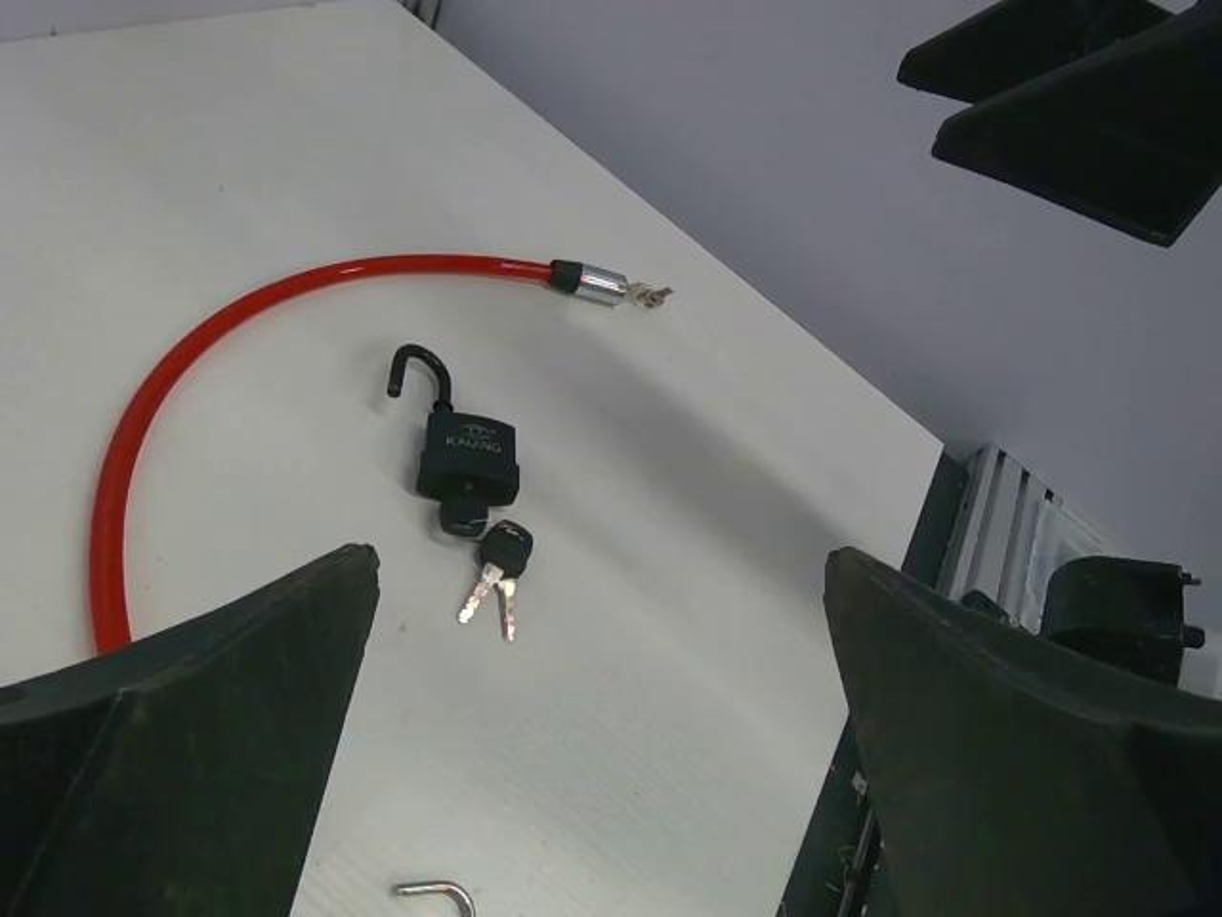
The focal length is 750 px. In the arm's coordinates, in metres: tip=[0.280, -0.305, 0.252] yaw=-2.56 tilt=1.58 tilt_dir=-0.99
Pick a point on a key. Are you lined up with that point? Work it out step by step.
Key: pixel (506, 545)
Where the gripper would land, going straight down: (367, 839)
Error right in the image ≈ 0.041 m
Error up in the image ≈ 0.150 m
Image right, in the arm's axes = (cos(yaw), sin(yaw)) = (cos(-2.56), sin(-2.56)) = (-0.836, -0.549)
Image up, in the arm's axes = (-sin(yaw), cos(yaw)) = (0.549, -0.836)
Move = error right × image right + error up × image up = 0.041 × (-0.836, -0.549) + 0.150 × (0.549, -0.836) = (0.048, -0.148) m
New position = tip + move = (0.280, -0.305) + (0.048, -0.148) = (0.328, -0.453) m
Distance to move = √(0.048² + (-0.148)²) = 0.156 m
Lined up (within 0.02 m)? 0.156 ≥ 0.02, so no
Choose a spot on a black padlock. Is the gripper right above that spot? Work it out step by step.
Black padlock: pixel (468, 467)
Where the gripper would land, going straight down: (367, 839)
Error right in the image ≈ 0.012 m
Error up in the image ≈ 0.185 m
Image right, in the arm's axes = (cos(yaw), sin(yaw)) = (cos(-2.56), sin(-2.56)) = (-0.836, -0.549)
Image up, in the arm's axes = (-sin(yaw), cos(yaw)) = (0.549, -0.836)
Move = error right × image right + error up × image up = 0.012 × (-0.836, -0.549) + 0.185 × (0.549, -0.836) = (0.092, -0.161) m
New position = tip + move = (0.280, -0.305) + (0.092, -0.161) = (0.372, -0.466) m
Distance to move = √(0.092² + (-0.161)²) = 0.185 m
Lined up (within 0.02 m)? 0.185 ≥ 0.02, so no
